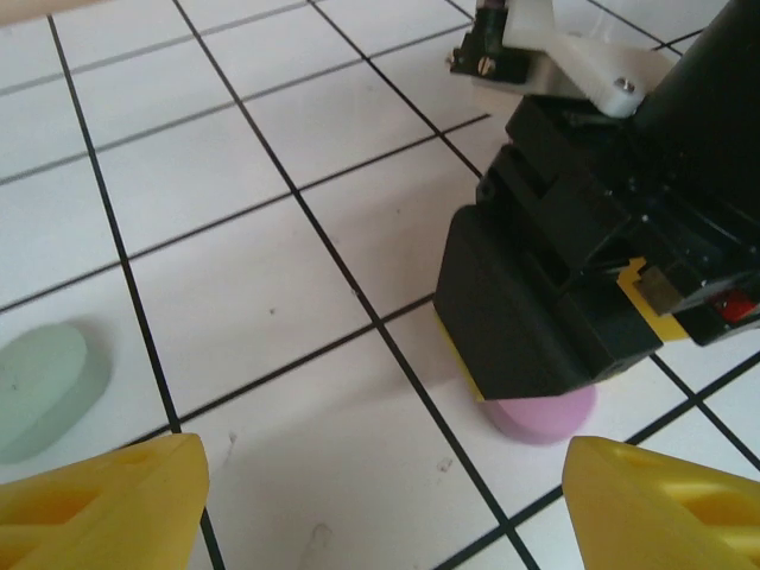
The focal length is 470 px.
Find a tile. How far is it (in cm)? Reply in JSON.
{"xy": [334, 451], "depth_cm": 19.2}
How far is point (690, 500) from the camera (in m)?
0.068
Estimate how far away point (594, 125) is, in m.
0.115
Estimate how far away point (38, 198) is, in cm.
27.7
